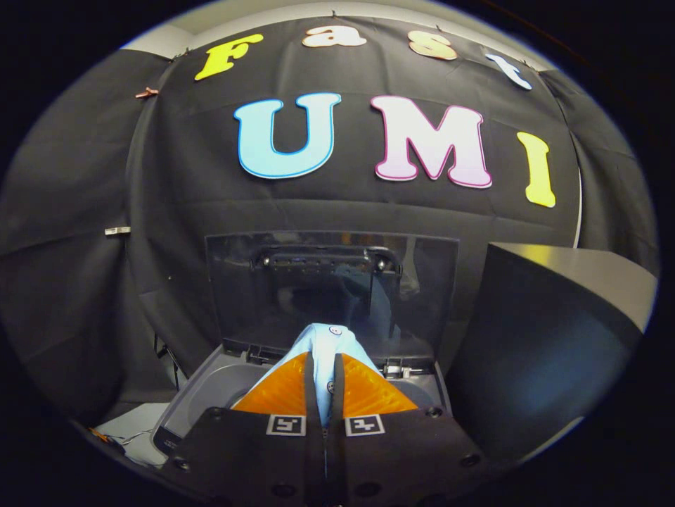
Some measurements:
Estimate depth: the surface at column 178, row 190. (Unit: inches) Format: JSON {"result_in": 24.4}
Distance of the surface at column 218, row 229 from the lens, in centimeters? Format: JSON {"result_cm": 64.1}
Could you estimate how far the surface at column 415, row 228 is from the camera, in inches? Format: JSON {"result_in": 23.7}
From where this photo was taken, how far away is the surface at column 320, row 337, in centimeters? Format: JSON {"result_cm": 14.3}
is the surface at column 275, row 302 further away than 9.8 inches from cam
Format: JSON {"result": true}
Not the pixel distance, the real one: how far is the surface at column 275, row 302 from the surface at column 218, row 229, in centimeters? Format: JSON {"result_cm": 44.7}
